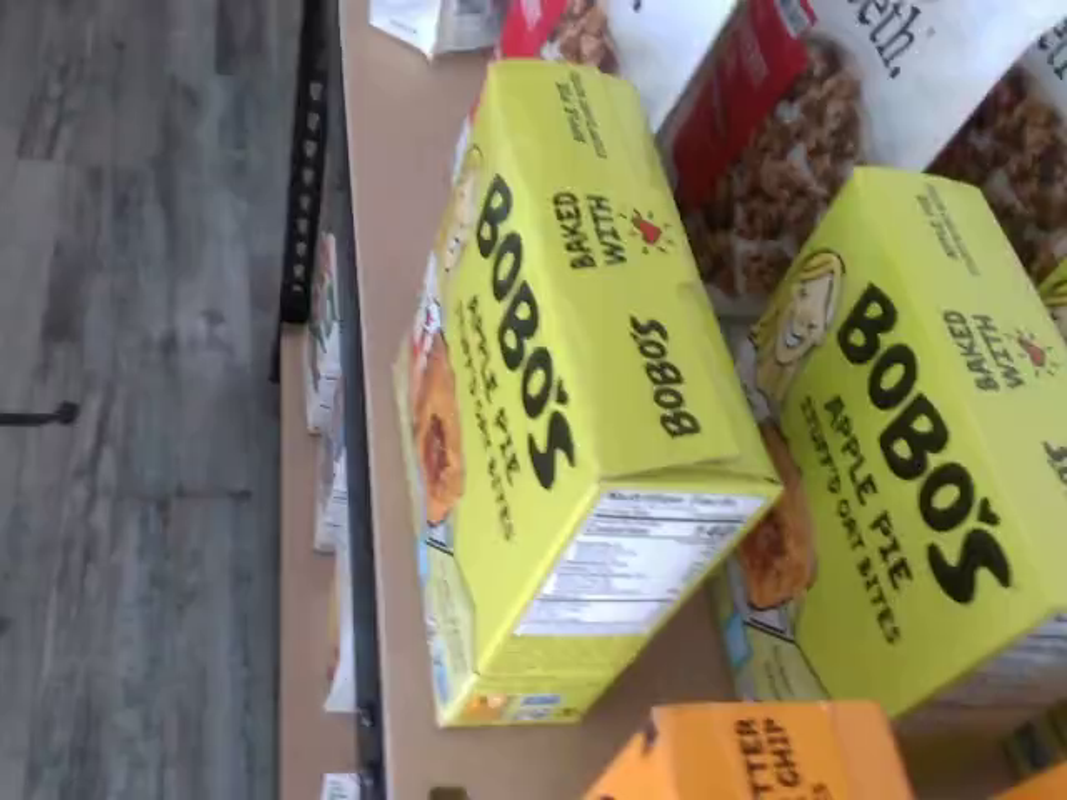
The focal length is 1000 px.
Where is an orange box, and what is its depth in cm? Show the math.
Position in the image: (724, 750)
Edges: (622, 750), (896, 750)
Span in the image = 896 - 622 = 274 px
Actual span ≈ 5.3 cm
Distance = focal length × actual span / span in the image = 1000 × 5.3 / 274 = 19.3 cm
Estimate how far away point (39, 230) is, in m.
1.37
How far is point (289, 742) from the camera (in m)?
0.94
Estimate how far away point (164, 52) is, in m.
1.67
